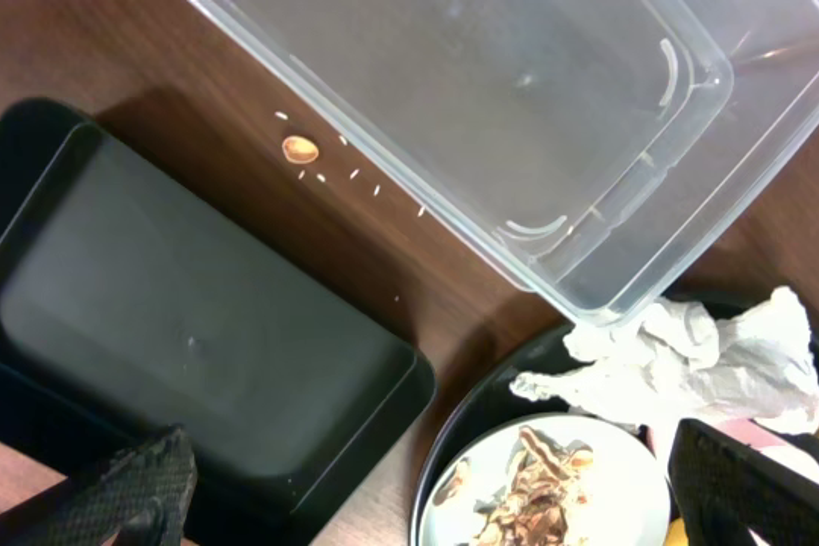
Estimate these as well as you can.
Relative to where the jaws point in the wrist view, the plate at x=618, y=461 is 0.21 m down.
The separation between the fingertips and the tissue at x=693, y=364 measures 0.28 m.
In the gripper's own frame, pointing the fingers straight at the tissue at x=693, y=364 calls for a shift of 0.17 m to the right and 0.12 m down.
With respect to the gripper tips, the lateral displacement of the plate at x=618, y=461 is 0.13 m to the right.
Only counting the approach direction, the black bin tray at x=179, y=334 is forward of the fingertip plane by 0.20 m.
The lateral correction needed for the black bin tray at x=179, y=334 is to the left.
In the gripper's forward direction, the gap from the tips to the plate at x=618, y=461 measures 0.19 m.
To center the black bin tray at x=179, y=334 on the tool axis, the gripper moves 0.17 m to the left and 0.10 m down.
